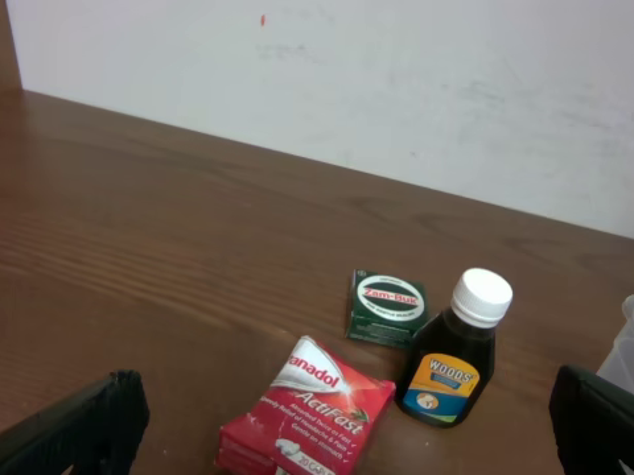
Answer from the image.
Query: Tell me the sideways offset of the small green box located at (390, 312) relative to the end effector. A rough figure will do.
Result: 4 cm right, more or less.
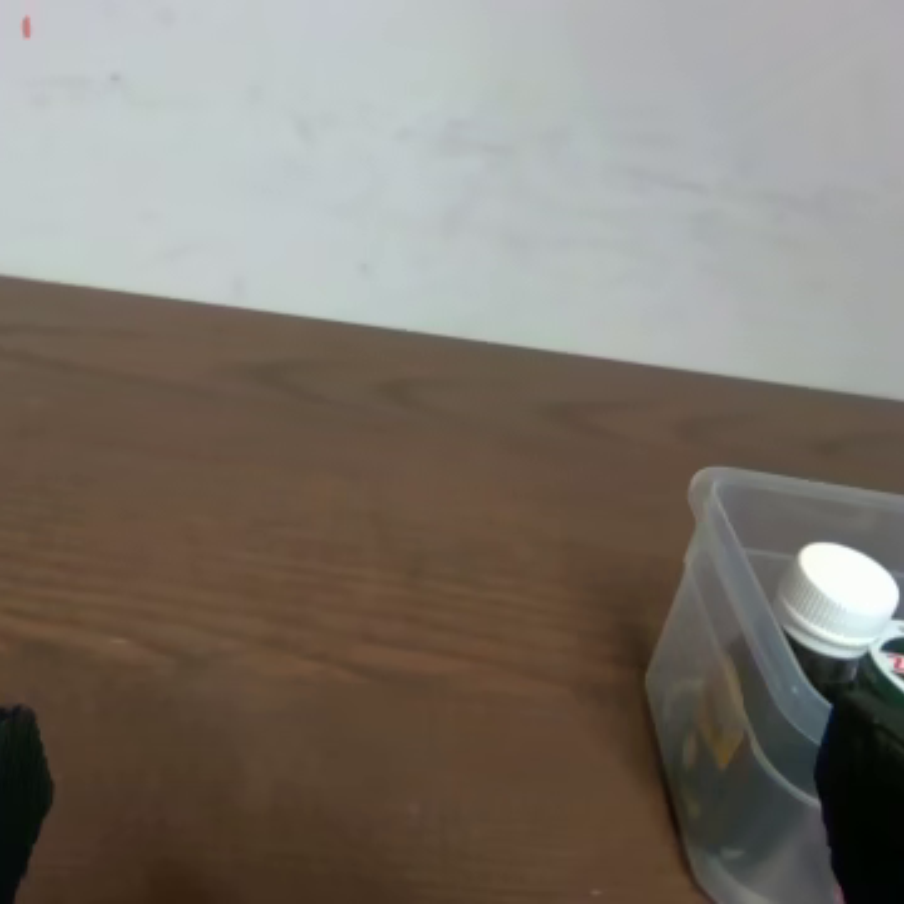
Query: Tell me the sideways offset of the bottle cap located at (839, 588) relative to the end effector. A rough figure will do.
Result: 12 cm right, more or less.
